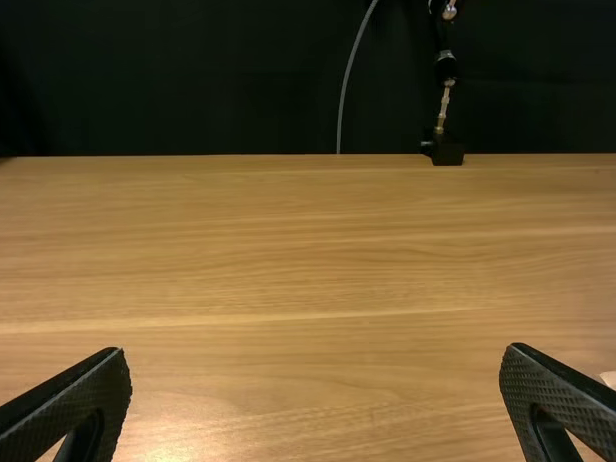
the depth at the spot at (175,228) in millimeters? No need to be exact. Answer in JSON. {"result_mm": 416}
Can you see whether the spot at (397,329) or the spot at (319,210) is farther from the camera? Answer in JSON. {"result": "spot at (319,210)"}
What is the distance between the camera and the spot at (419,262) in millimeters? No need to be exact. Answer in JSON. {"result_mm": 378}
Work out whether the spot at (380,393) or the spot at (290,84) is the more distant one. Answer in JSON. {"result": "spot at (290,84)"}
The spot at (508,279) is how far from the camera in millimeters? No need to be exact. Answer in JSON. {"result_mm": 359}
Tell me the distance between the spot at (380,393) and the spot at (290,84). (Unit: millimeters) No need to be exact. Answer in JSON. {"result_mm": 531}
